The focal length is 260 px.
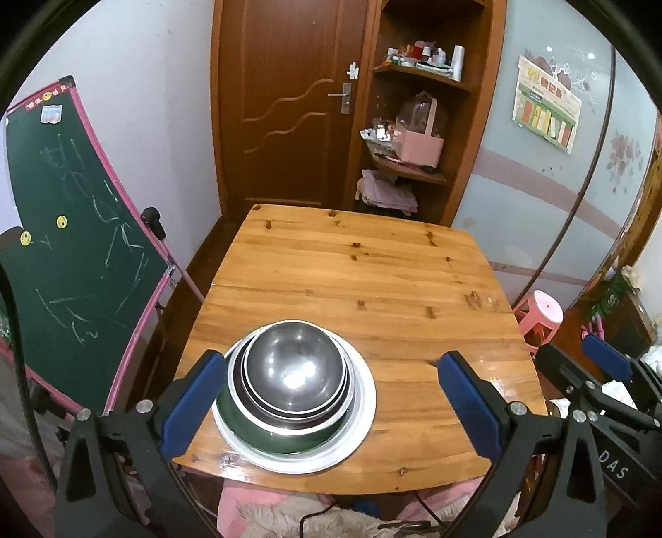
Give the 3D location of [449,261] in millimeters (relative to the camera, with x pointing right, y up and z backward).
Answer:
(301, 49, -590)

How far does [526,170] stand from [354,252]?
2.932ft

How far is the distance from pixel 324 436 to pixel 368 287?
0.31 m

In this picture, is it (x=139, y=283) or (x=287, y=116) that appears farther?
(x=287, y=116)

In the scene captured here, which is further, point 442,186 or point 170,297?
point 170,297

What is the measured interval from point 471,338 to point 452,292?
0.12 m

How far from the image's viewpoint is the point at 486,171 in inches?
31.59

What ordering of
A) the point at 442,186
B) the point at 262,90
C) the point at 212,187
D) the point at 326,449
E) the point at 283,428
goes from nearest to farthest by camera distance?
the point at 283,428
the point at 326,449
the point at 442,186
the point at 262,90
the point at 212,187

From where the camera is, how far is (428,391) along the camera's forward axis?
351mm

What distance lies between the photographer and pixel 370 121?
4.041 ft

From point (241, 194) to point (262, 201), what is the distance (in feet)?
0.52

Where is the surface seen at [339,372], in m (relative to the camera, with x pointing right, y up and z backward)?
(0.011, -0.103, -0.275)

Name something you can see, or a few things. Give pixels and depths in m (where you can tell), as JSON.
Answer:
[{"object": "dark green bowl", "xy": [265, 434], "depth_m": 0.239}, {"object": "green chalkboard", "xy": [70, 231]}, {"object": "square wooden table", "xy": [371, 281], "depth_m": 0.513}, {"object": "round white plate", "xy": [363, 417], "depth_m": 0.303}]

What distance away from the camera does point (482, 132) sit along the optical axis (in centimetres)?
67.6

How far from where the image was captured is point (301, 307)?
0.45 metres

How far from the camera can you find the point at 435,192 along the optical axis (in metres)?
1.01

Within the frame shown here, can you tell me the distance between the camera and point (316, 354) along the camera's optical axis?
28.5 cm

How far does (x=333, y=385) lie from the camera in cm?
26.4
